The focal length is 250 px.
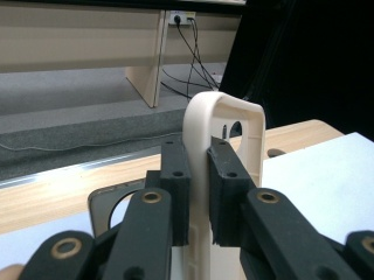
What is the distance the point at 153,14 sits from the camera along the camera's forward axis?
4.755 ft

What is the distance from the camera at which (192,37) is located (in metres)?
1.62

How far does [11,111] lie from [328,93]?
1.80 metres

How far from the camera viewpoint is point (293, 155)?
0.52 m

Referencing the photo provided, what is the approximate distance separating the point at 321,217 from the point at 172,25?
141.6cm

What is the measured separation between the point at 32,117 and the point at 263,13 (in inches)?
57.73

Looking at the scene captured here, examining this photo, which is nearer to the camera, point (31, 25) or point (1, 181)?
point (1, 181)

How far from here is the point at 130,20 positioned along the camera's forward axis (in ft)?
4.63

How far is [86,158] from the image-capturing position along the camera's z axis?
1326 millimetres

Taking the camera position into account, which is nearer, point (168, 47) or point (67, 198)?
point (67, 198)

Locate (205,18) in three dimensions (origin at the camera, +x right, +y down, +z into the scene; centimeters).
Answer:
(11.0, -75.7, 157.5)

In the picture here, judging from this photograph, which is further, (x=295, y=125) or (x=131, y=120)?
(x=131, y=120)

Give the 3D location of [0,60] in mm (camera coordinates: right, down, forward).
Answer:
(-961, -413, 1242)

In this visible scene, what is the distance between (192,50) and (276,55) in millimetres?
558

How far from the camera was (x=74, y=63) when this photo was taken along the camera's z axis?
1.43 meters

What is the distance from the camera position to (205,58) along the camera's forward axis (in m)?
1.77

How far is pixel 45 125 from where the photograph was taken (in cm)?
148.0

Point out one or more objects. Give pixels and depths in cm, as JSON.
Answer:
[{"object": "wall socket", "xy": [182, 19], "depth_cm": 151.5}]
